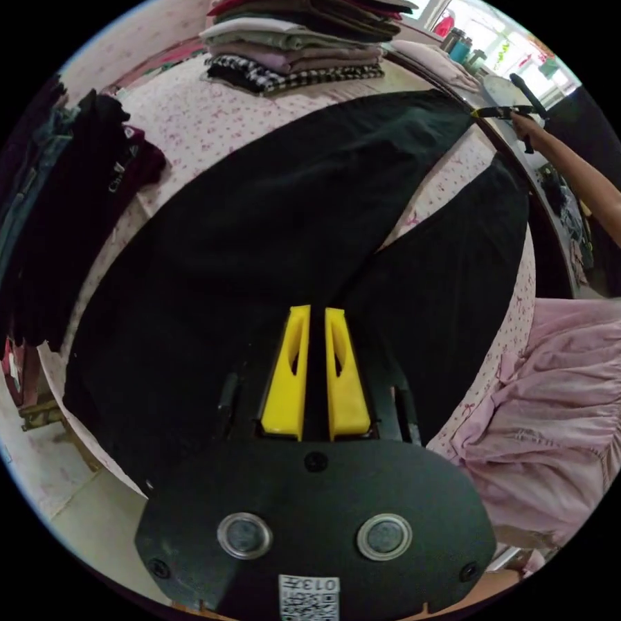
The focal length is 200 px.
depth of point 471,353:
24 cm
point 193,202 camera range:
19 cm
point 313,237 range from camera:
21 cm
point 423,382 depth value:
22 cm
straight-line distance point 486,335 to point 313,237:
32 cm
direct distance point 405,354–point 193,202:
32 cm
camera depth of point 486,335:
25 cm
